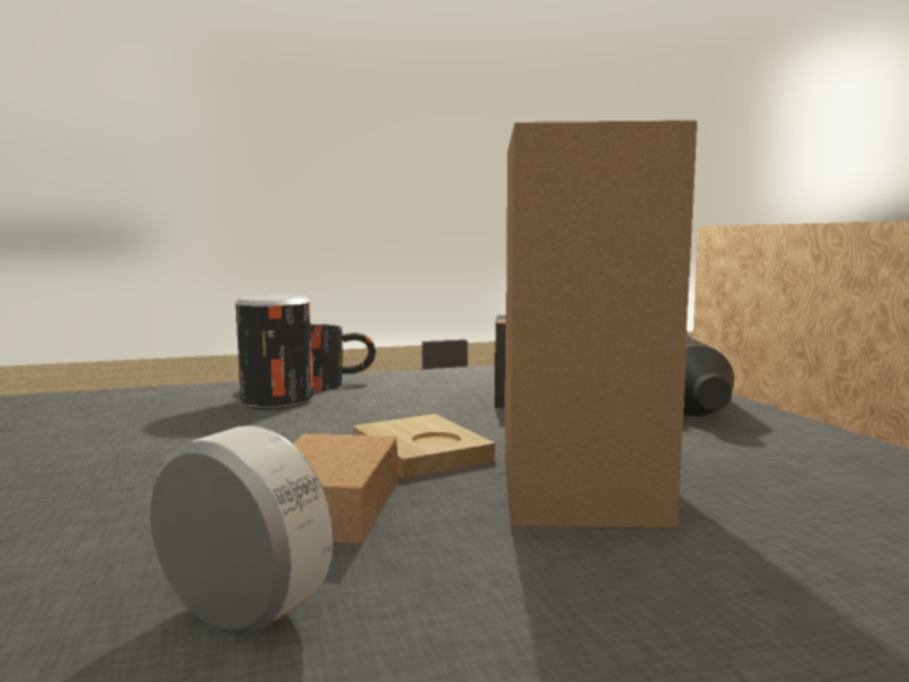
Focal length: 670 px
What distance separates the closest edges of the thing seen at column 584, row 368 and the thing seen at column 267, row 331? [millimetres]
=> ~257 mm
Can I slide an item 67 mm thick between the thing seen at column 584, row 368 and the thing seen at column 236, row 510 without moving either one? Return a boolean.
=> true
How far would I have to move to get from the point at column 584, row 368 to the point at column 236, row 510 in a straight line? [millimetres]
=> ~204 mm
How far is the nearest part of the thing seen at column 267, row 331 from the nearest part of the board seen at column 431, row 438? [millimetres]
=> ~137 mm
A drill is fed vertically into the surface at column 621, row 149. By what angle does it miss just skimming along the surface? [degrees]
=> ~0°
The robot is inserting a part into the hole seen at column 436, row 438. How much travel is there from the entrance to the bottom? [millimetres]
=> ~4 mm
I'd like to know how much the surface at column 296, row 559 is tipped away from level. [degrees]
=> ~89°
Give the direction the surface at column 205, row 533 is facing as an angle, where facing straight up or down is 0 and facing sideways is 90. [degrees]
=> ~90°
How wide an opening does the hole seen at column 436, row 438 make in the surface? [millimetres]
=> ~39 mm
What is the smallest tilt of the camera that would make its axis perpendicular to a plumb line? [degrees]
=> ~9°
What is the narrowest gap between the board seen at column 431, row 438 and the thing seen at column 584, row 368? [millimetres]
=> ~7 mm
